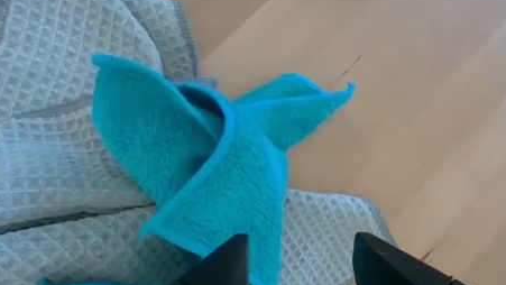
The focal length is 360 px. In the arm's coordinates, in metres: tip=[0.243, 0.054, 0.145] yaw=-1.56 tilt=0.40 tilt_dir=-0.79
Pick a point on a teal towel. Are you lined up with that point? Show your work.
Teal towel: pixel (208, 168)
Spot straight below the gripper: (243, 214)
Error right in the image ~ -0.020 m
Error up in the image ~ 0.024 m
Image right, in the arm's axes = (cos(yaw), sin(yaw)) = (cos(-1.56), sin(-1.56)) = (0.011, -1.000)
Image up, in the arm's axes = (-sin(yaw), cos(yaw)) = (1.000, 0.011)
Move = error right * image right + error up * image up = -0.020 * (0.011, -1.000) + 0.024 * (1.000, 0.011) = (0.024, 0.020) m
Goal = tip + move = (0.243, 0.054) + (0.024, 0.020) = (0.267, 0.074) m
Length of the move = sqrt(0.024**2 + 0.020**2) = 0.031 m
Lined up (within 0.02 m)? 0.031 >= 0.02, so no
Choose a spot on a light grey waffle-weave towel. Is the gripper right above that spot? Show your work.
Light grey waffle-weave towel: pixel (7, 164)
Spot straight below the gripper: (243, 214)
Error right in the image ~ -0.116 m
Error up in the image ~ 0.026 m
Image right, in the arm's axes = (cos(yaw), sin(yaw)) = (cos(-1.56), sin(-1.56)) = (0.011, -1.000)
Image up, in the arm's axes = (-sin(yaw), cos(yaw)) = (1.000, 0.011)
Move = error right * image right + error up * image up = -0.116 * (0.011, -1.000) + 0.026 * (1.000, 0.011) = (0.025, 0.116) m
Goal = tip + move = (0.243, 0.054) + (0.025, 0.116) = (0.268, 0.170) m
Length of the move = sqrt(0.025**2 + 0.116**2) = 0.119 m
Lined up (within 0.02 m)? 0.119 >= 0.02, so no
